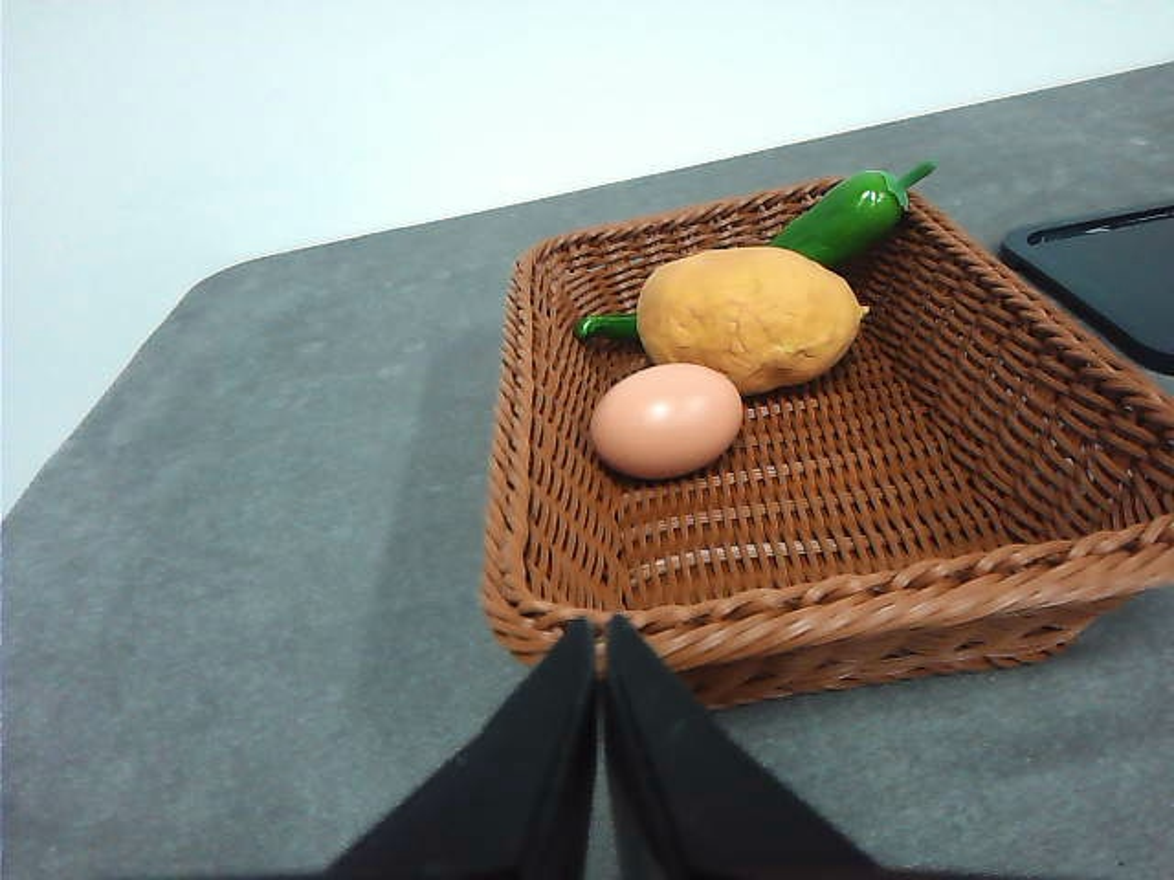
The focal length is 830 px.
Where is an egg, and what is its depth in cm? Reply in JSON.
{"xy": [666, 420], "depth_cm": 30.8}
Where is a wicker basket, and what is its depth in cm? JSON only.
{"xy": [936, 508], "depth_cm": 29.1}
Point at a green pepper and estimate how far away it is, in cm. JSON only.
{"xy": [853, 215], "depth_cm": 37.5}
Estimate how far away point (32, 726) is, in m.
0.29
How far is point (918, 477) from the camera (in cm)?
30.5
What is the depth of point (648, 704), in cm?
9.4
